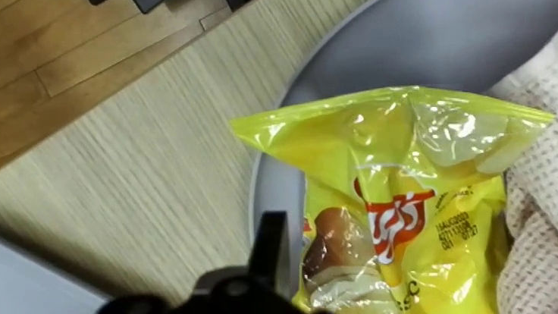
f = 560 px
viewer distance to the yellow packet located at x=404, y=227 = 24.2 centimeters
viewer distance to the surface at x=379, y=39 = 26.7 centimeters
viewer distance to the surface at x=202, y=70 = 28.7 centimeters
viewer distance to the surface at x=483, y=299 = 25.3 centimeters
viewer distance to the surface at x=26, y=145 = 113.1 centimeters
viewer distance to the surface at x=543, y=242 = 22.7 centimeters
